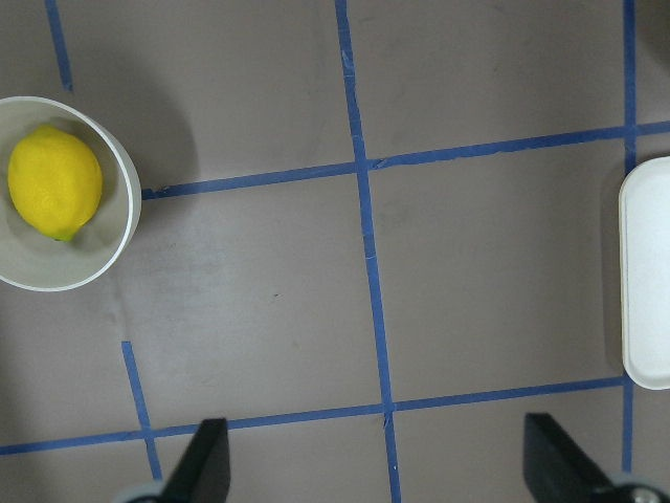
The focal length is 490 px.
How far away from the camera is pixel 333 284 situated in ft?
1.51

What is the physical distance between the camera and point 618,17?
40.4 cm

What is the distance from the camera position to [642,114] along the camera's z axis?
422 mm

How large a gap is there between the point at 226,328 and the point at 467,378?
0.790 ft

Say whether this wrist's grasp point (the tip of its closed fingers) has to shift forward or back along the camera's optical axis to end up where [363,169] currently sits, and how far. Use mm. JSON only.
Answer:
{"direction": "forward", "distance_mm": 275}

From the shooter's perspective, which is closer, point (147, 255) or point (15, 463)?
point (147, 255)

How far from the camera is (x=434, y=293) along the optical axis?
46.1 centimetres

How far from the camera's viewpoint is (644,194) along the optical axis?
434 millimetres

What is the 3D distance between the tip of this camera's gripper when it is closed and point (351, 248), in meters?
0.30

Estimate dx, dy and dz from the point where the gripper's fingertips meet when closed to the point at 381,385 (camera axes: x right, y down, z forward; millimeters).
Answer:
(32, 75, 322)

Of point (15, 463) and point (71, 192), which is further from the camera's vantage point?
point (15, 463)

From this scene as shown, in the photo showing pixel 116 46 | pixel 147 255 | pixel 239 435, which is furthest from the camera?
pixel 239 435

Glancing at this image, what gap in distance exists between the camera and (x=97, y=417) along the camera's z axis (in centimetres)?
49.4

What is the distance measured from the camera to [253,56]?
1.362 feet

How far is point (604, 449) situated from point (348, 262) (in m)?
0.33

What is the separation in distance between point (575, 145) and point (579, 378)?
0.742 feet

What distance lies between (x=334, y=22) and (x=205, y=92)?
12.5cm

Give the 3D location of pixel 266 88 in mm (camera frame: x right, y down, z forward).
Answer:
(-61, -141, 421)

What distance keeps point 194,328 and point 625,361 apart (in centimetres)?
41.5

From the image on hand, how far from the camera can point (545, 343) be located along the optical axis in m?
0.47

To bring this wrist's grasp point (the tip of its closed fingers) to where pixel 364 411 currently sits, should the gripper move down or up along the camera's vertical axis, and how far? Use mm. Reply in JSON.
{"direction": "down", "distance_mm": 103}

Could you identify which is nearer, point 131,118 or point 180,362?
point 131,118

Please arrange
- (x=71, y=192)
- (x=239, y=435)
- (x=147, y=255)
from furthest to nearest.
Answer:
1. (x=239, y=435)
2. (x=147, y=255)
3. (x=71, y=192)

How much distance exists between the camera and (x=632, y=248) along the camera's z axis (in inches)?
17.54

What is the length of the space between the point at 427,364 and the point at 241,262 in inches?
8.09

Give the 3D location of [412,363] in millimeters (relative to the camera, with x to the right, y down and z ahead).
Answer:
(74, 109, 477)

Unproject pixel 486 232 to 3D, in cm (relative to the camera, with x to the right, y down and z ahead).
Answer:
(13.7, -1.8, 44.7)
